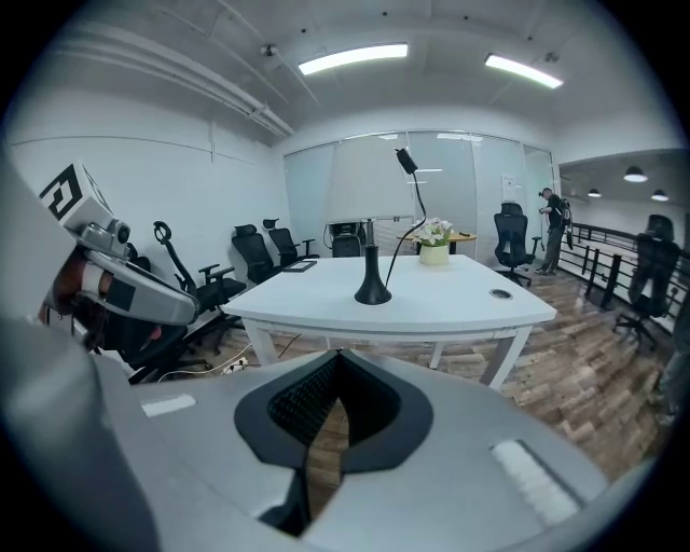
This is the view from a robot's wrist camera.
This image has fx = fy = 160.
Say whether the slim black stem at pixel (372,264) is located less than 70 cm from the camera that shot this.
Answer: Yes.
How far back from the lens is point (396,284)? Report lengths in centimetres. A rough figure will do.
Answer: Looks like 47 cm.
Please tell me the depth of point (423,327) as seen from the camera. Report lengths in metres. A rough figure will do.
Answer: About 0.29 m.
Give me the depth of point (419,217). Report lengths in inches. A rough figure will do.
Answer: The camera is 90 in from point (419,217).
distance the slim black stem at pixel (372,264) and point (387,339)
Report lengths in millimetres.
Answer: Straight line: 170 mm.
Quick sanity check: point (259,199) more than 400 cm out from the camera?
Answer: No.
